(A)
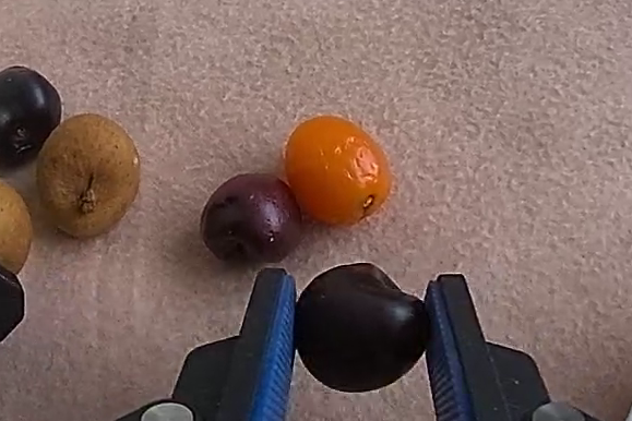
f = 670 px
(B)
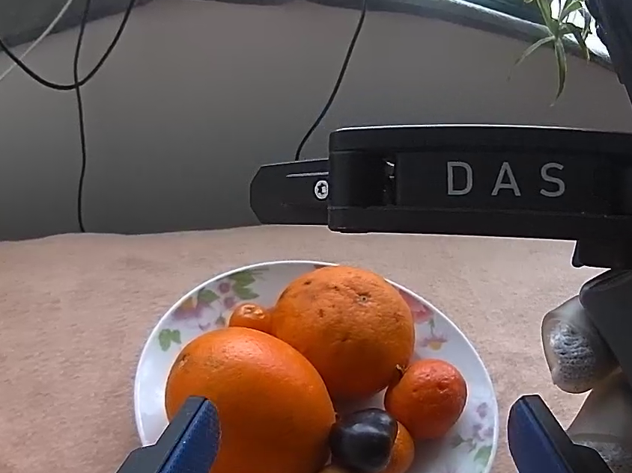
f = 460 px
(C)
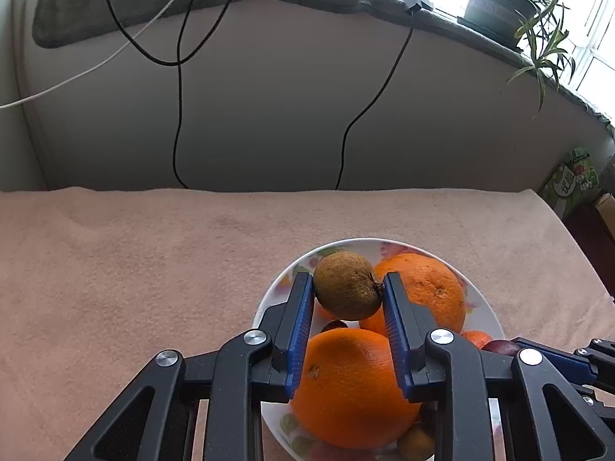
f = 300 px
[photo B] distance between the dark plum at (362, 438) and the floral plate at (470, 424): 8.0 cm.
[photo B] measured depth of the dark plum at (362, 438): 16.5 cm.
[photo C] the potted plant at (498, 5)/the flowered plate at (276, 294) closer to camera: The flowered plate.
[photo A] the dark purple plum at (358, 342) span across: 2.4 cm.
